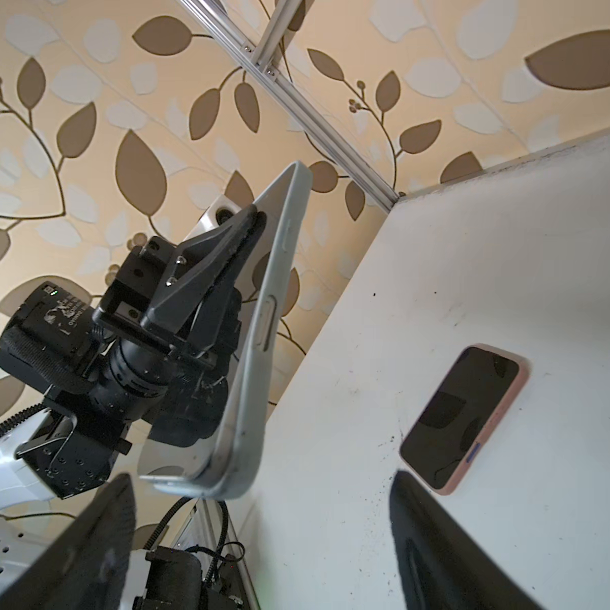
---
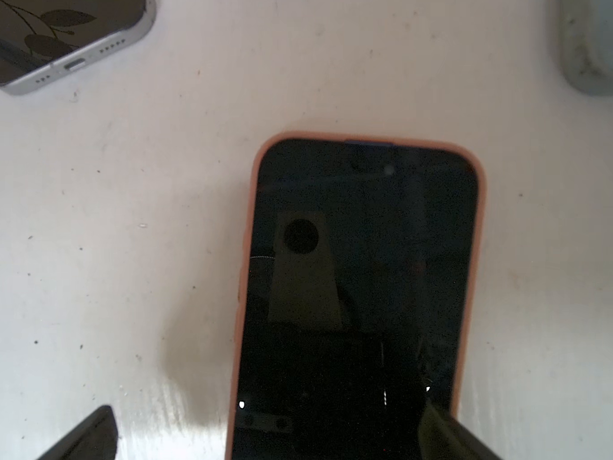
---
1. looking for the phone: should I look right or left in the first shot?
right
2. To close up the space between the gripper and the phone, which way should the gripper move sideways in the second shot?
left
